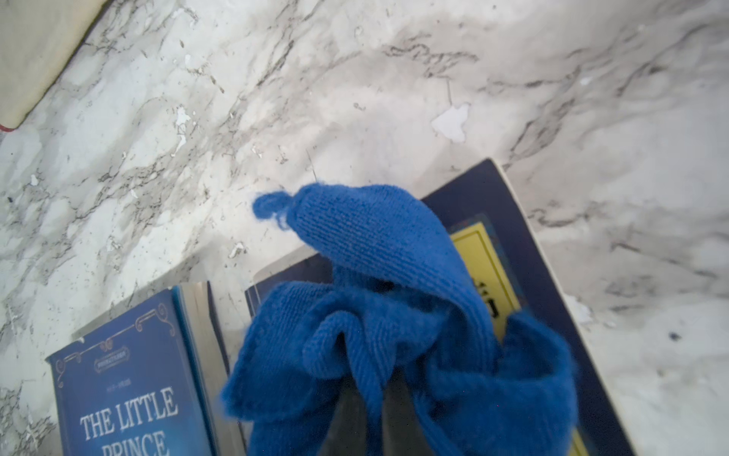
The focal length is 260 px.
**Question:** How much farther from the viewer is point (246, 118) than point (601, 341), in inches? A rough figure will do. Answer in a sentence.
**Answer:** The depth gap between point (601, 341) and the farther point (246, 118) is 2 inches.

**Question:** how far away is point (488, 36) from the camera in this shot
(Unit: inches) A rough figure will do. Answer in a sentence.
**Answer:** Looking through the camera, point (488, 36) is about 4 inches away.

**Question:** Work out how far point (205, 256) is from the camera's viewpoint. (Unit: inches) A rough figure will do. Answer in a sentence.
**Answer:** Point (205, 256) sits 6 inches from the camera.

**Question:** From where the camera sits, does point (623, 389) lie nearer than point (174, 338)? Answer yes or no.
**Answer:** yes

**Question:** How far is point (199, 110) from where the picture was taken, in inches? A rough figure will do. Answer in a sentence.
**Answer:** Looking through the camera, point (199, 110) is about 6 inches away.

